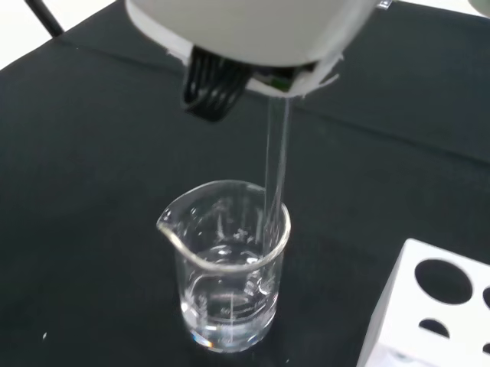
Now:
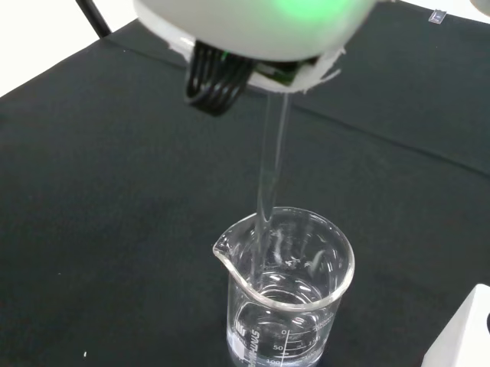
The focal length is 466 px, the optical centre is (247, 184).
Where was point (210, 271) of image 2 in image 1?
[166, 252]
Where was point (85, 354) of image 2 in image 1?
[44, 335]
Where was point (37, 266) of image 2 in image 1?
out of view
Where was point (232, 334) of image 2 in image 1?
[184, 306]
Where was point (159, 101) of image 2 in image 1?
[113, 95]
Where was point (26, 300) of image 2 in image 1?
out of view
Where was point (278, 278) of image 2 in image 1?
[227, 252]
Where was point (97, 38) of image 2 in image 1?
[49, 38]
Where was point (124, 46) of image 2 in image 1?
[77, 44]
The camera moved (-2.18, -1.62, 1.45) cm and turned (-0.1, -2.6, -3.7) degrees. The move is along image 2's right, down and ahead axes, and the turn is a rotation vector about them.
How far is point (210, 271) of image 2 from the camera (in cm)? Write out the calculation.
Same point in image 1: (166, 252)
Lens distortion: small
Corrected for the turn = (166, 252) rotated by (0.1, 2.6, 3.7) degrees = (183, 246)
Shift in x = 183 - 210 = -27 px
Pixels from centre = 183 - 247 = -64 px
Depth = (focal length × move right - pixels from centre × move ahead) / shift = (466 × (-2.18) - (-64) × 1.45) / (-27) = (-1015.88 - (-92.8)) / (-27) = -923.08 / (-27) = 34.2 cm
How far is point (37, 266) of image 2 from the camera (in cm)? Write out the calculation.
Same point in image 1: out of view, so can't triangulate
Depth by eye ≈ 34.6 cm
